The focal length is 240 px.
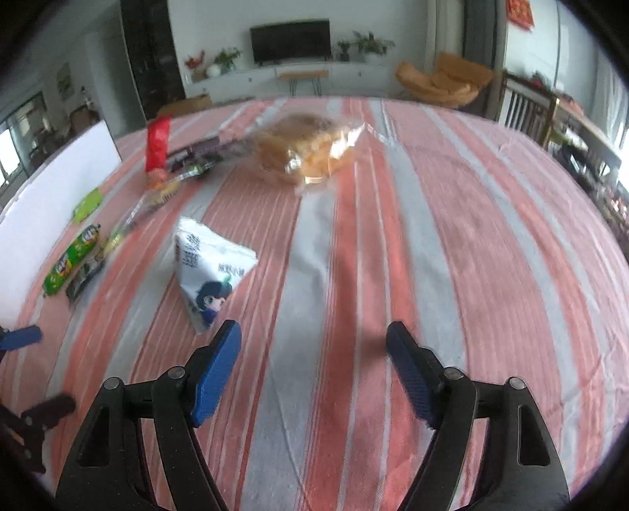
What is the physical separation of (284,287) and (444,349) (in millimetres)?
100

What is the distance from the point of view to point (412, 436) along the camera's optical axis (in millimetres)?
85

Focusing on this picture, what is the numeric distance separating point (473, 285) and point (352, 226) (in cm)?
9.6

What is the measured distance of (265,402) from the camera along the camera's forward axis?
102 mm

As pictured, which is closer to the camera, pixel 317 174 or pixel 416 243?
pixel 416 243

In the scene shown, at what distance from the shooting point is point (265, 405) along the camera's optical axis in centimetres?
10.1

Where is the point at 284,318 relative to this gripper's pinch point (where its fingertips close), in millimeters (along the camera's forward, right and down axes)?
(2, -16, -5)

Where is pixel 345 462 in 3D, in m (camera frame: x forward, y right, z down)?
(0.081, 0.016, 0.092)

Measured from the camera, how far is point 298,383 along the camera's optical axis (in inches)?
4.26

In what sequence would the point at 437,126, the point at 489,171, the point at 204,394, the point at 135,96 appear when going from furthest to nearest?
1. the point at 135,96
2. the point at 437,126
3. the point at 489,171
4. the point at 204,394

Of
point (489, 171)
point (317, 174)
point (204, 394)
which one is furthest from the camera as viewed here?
point (489, 171)

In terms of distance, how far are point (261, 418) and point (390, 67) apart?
2.809 metres

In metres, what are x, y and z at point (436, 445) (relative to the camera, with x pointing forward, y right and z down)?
(0.042, 0.031, 0.046)

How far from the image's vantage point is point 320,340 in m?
0.122

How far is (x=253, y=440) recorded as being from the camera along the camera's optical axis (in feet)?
0.293

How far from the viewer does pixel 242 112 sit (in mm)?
397

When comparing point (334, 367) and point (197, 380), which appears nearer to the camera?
point (197, 380)

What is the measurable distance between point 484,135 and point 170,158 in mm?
502

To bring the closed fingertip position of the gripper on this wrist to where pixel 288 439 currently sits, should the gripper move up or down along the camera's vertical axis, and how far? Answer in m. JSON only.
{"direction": "down", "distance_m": 0.047}

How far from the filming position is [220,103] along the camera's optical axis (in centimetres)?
222.9

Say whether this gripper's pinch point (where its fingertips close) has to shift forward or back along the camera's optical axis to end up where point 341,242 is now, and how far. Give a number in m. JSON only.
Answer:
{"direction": "forward", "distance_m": 0.035}

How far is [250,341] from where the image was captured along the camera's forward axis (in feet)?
0.404

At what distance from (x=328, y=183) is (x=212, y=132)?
0.859 feet

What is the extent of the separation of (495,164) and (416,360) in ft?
1.030

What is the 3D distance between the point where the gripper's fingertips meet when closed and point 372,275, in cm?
4.8

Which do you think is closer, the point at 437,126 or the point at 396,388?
the point at 396,388

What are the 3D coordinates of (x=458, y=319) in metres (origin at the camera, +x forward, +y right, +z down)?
(0.121, 0.086, 0.035)
